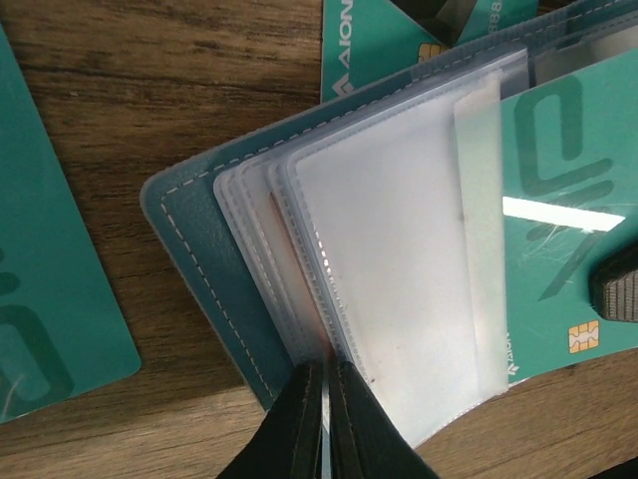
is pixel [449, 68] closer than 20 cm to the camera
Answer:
Yes.
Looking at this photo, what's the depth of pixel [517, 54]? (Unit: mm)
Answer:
The depth is 77 mm.
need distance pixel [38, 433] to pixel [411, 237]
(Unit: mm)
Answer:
My estimate is 91 mm.
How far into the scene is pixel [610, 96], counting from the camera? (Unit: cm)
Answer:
It's 7.7 cm away.
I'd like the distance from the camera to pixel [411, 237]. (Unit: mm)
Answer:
85 mm from the camera.
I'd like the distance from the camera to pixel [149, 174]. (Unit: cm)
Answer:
It's 7.3 cm away.
